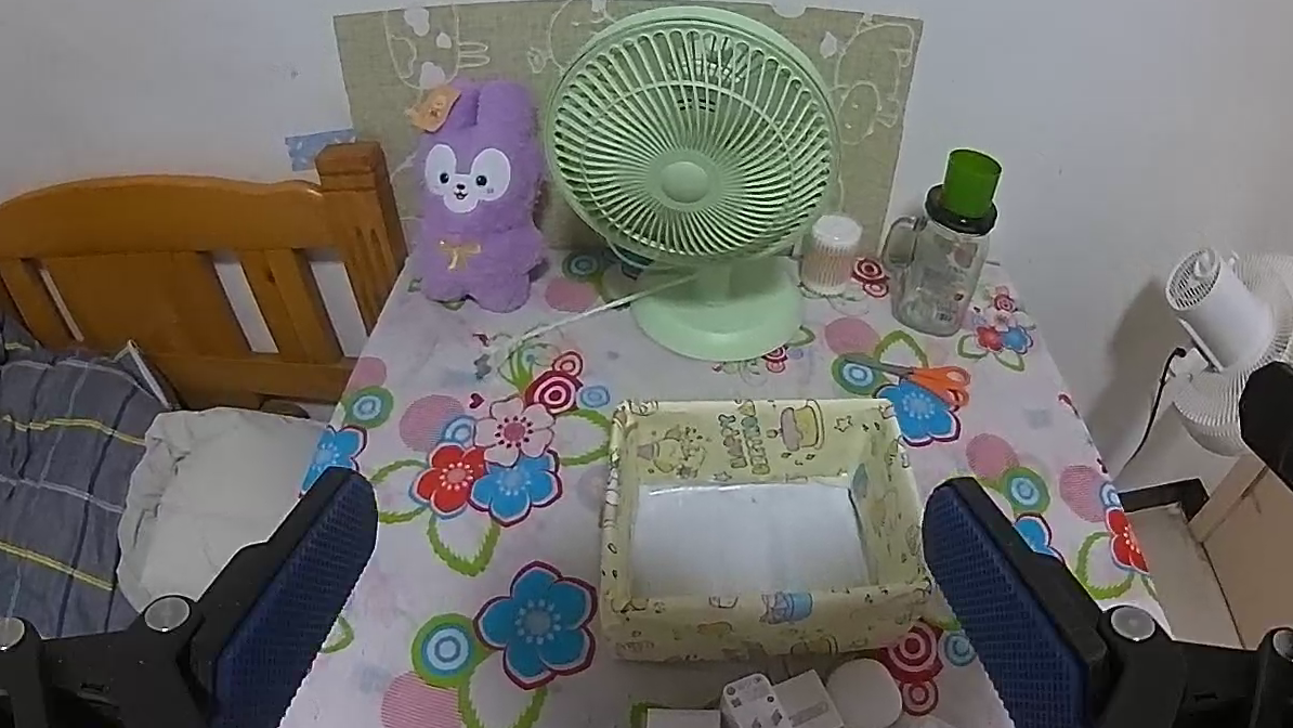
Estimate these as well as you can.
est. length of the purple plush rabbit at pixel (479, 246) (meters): 0.224
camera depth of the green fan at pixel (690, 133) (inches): 17.1
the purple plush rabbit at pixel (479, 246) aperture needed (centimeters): 11.4
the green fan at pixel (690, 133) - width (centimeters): 21.2
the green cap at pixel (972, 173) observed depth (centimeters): 54.2
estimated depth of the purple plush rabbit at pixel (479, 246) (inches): 25.0
